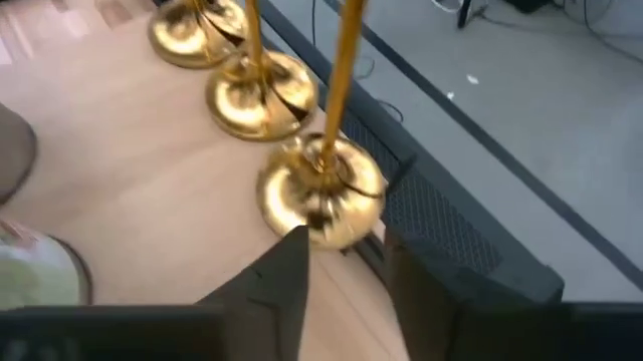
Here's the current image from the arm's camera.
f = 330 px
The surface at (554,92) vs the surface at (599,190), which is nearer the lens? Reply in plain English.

It's the surface at (599,190).

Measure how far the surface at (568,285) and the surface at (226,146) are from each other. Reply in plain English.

roughly 1.42 m

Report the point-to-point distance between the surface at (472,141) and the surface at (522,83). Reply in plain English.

Approximately 0.49 m.

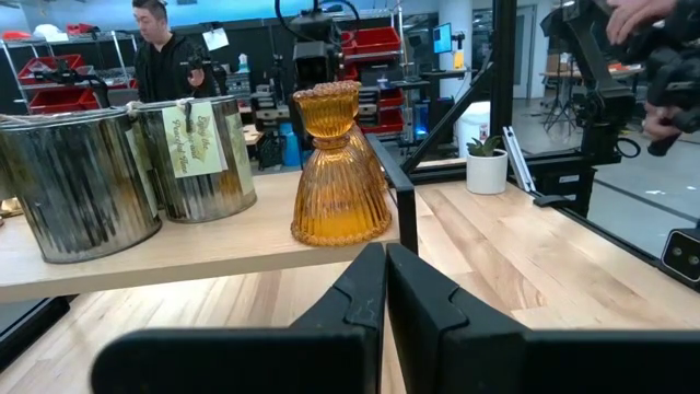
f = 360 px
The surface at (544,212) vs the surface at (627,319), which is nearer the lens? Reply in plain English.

It's the surface at (627,319).

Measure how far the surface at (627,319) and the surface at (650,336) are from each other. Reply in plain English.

roughly 0.40 m

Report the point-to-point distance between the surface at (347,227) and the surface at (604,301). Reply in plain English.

Approximately 0.31 m.

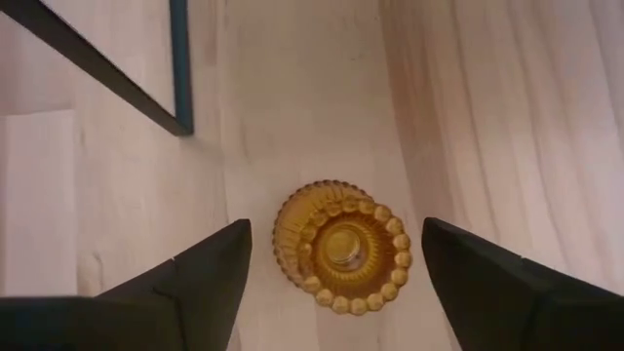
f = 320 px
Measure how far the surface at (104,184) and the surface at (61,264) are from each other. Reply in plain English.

roughly 0.06 m

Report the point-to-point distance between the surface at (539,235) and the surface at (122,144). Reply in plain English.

Approximately 0.27 m.

